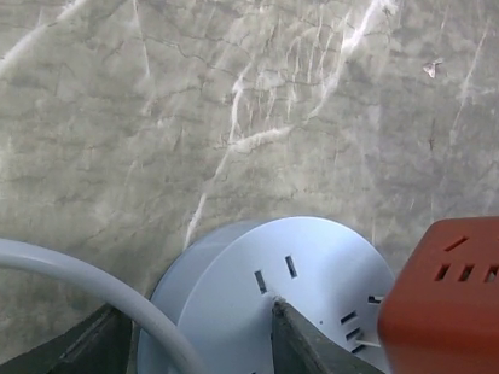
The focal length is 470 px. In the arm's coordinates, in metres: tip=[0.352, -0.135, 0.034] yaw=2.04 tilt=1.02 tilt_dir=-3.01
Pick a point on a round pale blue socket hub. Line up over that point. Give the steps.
Round pale blue socket hub: at (219, 290)
Going straight down, the gripper lands at: (200, 310)
Offset right in the picture ≈ 0.002 m
Offset up in the picture ≈ 0.007 m
Picture right, in the arm's axes = (cos(yaw), sin(yaw)) = (cos(2.04), sin(2.04)) = (-0.452, 0.892)
Picture up, in the arm's axes = (-sin(yaw), cos(yaw)) = (-0.892, -0.452)
Move = offset right × picture right + offset up × picture up = 0.002 × (-0.452, 0.892) + 0.007 × (-0.892, -0.452) = (-0.007, -0.001) m
New position = tip + move = (0.352, -0.135) + (-0.007, -0.001) = (0.345, -0.136) m
Distance to move = √((-0.007)² + (-0.001)²) = 0.007 m
Lined up to begin with (within 0.02 m)? 0.007 < 0.02, so yes
